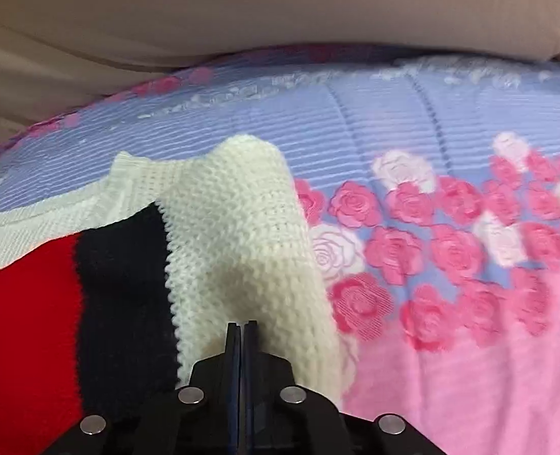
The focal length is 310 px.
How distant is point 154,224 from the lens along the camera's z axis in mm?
151

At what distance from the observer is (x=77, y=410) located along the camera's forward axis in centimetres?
10.1

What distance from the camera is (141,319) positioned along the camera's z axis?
0.128 metres

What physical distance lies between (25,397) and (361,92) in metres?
0.306

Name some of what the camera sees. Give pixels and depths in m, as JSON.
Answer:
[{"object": "bed", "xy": [472, 371], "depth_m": 0.113}, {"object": "knit sweater", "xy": [52, 301], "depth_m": 0.134}]

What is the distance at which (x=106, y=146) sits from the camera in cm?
25.8

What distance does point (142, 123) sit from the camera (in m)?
0.273

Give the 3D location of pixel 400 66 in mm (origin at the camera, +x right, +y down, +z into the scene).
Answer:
(122, -161, 267)

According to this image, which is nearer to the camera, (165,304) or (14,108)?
(165,304)

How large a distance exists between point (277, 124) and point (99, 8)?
21.8 centimetres

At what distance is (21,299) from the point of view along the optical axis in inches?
5.27

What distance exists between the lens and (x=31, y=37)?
229mm

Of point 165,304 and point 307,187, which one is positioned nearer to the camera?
point 165,304

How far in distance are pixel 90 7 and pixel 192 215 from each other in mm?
264

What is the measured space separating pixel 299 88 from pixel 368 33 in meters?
0.101

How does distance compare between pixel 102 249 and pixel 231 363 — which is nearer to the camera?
pixel 231 363

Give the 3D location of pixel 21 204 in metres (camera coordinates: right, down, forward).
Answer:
(-0.253, -0.030, 0.234)

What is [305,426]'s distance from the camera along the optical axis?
6.5cm
